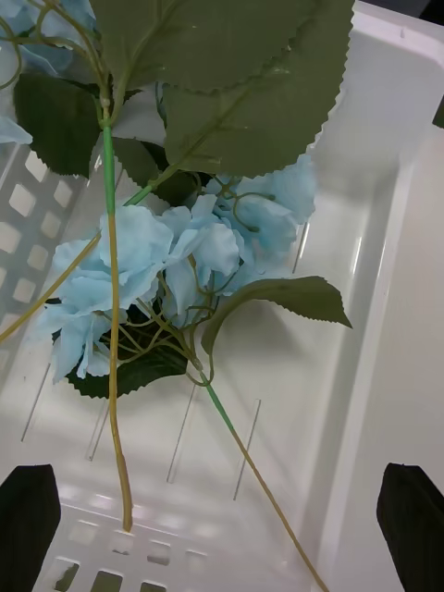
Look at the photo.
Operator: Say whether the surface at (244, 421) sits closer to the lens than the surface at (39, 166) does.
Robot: No.
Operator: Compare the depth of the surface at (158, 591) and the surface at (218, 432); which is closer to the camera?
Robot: The surface at (158, 591).
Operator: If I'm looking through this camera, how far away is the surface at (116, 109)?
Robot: 17.6 cm.
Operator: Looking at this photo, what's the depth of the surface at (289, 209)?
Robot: 24.6 cm.
